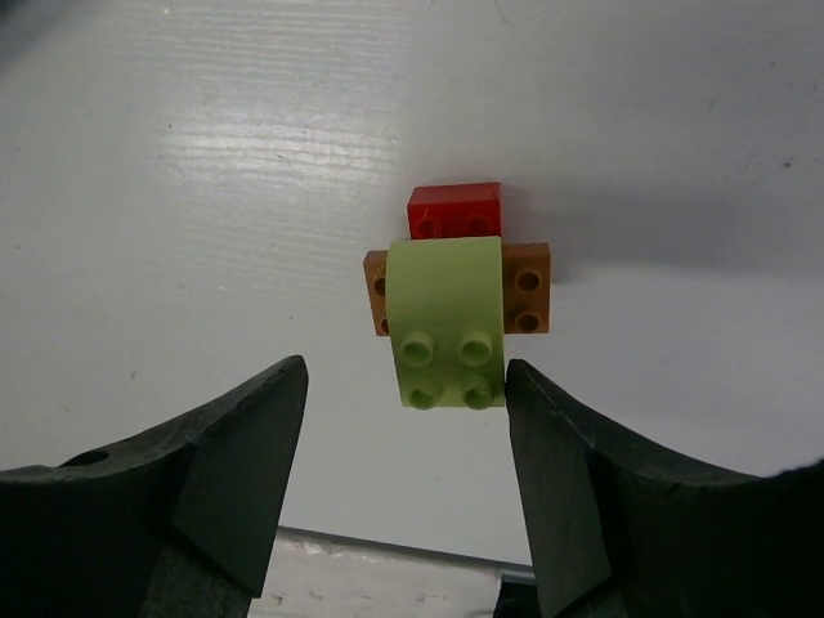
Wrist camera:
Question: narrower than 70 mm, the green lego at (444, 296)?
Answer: Yes

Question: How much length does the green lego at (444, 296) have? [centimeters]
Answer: 5.0 cm end to end.

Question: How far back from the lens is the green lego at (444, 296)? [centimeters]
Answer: About 13.7 cm from the camera.

